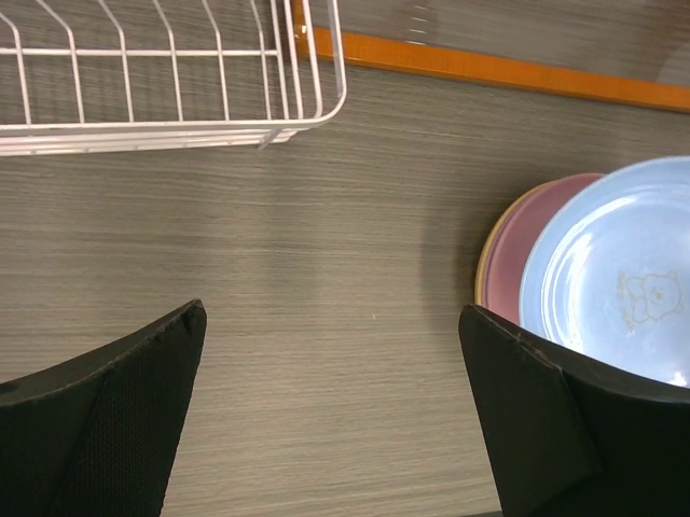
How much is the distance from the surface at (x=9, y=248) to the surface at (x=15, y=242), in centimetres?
about 0.5 cm
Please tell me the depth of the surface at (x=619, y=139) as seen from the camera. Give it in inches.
about 16.2 in
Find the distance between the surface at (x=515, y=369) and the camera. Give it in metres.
about 0.105 m
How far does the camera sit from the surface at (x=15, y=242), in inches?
about 10.8 in
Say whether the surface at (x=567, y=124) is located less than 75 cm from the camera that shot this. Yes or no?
yes
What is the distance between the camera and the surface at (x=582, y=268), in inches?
about 11.6 in
